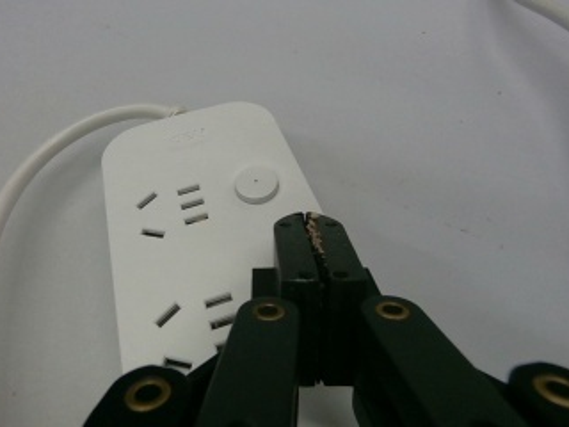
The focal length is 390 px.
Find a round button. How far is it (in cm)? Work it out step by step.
Location: (255, 187)
Edges: (235, 185), (278, 185)
Span in the image = 278 - 235 = 43 px
Actual span ≈ 1.4 cm
Distance = focal length * actual span / span in the image = 390 * 1.4 / 43 = 12.7 cm
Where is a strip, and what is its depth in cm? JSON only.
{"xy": [187, 221], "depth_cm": 12.5}
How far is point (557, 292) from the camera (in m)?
0.138
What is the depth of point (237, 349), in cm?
6.1
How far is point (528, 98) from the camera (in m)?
0.196
